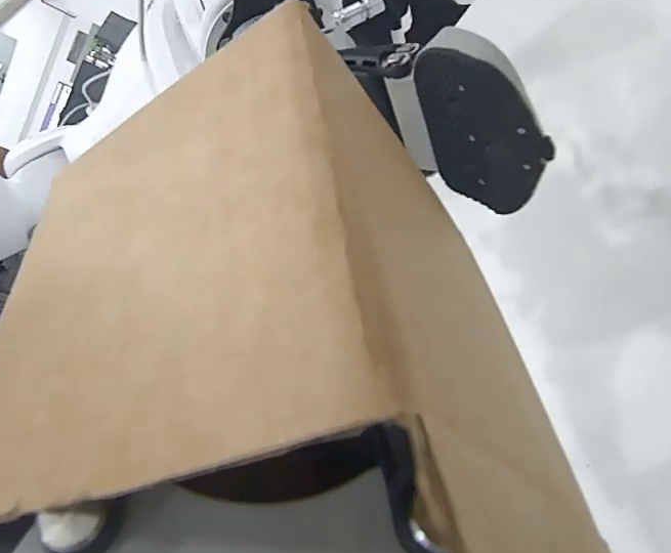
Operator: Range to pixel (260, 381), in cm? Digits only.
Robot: 5.8
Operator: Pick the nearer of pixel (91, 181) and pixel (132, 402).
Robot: pixel (132, 402)
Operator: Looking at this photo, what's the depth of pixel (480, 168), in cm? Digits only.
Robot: 15.5
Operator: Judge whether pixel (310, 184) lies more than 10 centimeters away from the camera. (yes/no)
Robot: no
